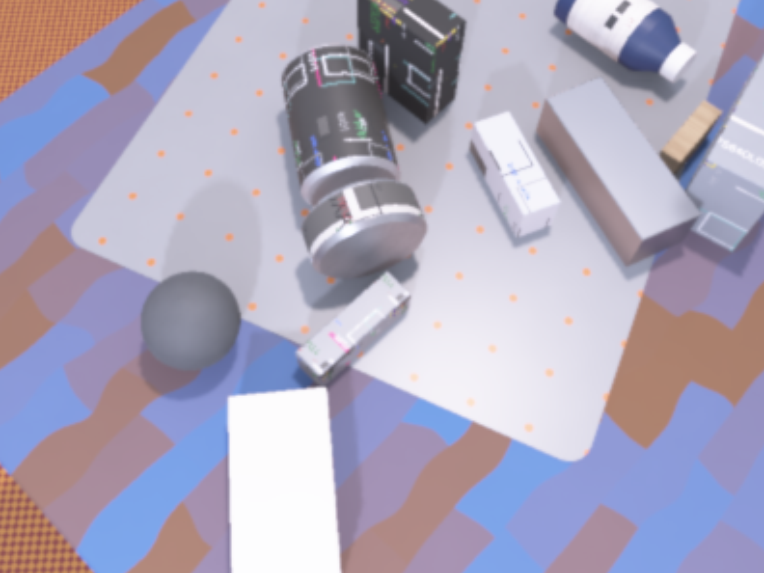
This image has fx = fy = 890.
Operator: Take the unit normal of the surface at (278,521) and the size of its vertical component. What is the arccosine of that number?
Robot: 0 degrees
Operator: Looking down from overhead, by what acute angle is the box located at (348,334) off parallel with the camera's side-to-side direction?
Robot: 44 degrees
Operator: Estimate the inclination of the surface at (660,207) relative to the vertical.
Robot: 90 degrees
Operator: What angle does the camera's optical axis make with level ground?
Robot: 66 degrees
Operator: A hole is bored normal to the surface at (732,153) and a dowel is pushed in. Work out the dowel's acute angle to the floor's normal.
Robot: 0 degrees
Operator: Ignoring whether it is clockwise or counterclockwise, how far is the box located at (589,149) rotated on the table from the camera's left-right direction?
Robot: 65 degrees
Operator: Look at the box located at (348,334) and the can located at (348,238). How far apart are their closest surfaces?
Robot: 1 cm
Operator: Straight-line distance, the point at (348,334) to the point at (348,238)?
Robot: 7 cm
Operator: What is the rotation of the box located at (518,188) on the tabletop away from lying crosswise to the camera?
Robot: 68 degrees
